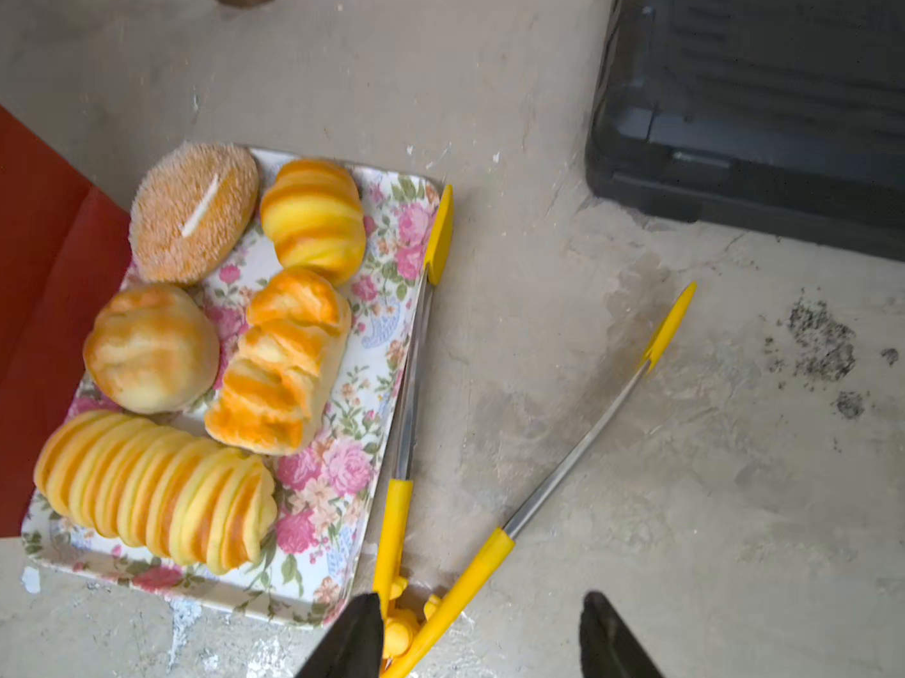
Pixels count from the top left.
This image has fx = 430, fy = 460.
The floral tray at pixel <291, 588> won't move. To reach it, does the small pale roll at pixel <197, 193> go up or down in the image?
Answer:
Down.
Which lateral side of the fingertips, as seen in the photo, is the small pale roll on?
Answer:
Left.
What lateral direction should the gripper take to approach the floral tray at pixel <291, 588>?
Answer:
Left.
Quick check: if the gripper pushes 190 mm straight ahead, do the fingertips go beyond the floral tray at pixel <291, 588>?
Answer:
Yes.
